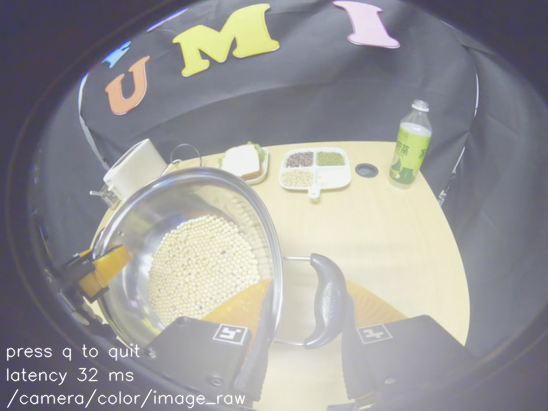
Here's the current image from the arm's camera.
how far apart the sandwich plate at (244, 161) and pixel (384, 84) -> 53.7 centimeters
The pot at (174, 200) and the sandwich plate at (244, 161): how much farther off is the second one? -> 22.6 centimeters
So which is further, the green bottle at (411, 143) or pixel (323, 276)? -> The green bottle at (411, 143)
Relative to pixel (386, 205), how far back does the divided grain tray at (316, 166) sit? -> 10.2 centimeters
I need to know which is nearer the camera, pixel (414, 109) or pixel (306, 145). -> Pixel (414, 109)
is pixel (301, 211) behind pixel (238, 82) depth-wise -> No
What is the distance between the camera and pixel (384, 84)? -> 39.1 centimeters
